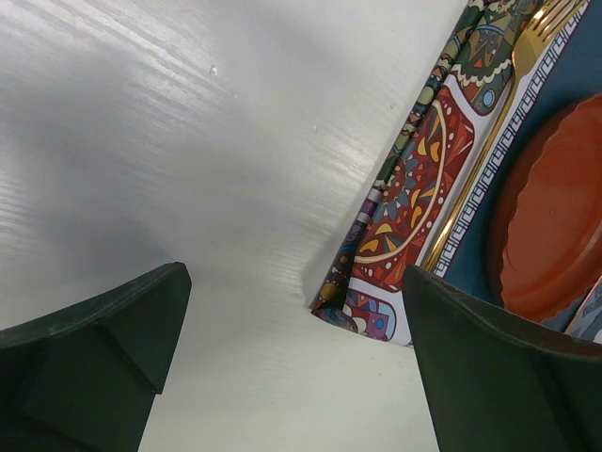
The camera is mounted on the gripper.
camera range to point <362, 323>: 0.20 m
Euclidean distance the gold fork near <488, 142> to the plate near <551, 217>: 0.11 m
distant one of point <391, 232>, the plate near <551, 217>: The plate near <551, 217>
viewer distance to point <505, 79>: 0.21 m
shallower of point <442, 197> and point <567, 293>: Point <442, 197>
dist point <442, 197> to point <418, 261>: 0.04 m
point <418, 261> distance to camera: 0.22 m
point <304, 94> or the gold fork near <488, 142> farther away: The gold fork near <488, 142>
